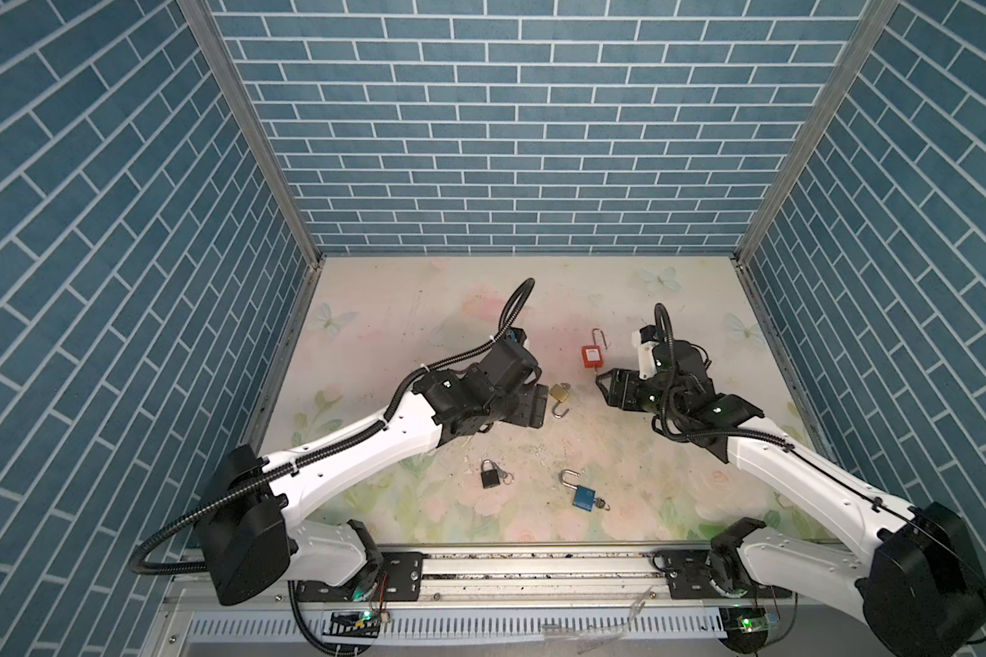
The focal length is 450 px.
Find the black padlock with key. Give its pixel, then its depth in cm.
(491, 475), 85.5 cm
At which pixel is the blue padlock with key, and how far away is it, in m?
(586, 498), 0.829 m
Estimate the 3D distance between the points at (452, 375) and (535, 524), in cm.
39.9
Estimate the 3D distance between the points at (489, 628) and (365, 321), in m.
0.681
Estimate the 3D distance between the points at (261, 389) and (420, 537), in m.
0.513
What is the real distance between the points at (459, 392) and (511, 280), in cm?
64.6
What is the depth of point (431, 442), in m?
0.528
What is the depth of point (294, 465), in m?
0.434
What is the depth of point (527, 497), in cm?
83.8
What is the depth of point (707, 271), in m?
1.216
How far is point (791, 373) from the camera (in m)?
1.069
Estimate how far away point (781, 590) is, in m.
0.736
